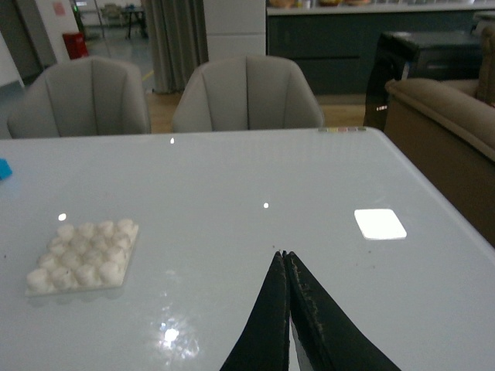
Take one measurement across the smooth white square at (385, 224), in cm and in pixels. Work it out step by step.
Real size ~ 7.5 cm
Edges: (358, 224), (401, 224)
Size in pixels = 401 - 358 = 43 px
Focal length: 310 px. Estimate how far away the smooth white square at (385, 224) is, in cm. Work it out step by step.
Distance from the camera = focal length * real size / size in pixels = 310 * 7.5 / 43 = 54.1 cm
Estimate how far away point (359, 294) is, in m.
0.409
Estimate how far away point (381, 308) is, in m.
0.391
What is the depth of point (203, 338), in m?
0.362
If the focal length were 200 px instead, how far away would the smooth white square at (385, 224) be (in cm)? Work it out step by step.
Distance from the camera = focal length * real size / size in pixels = 200 * 7.5 / 43 = 34.9 cm
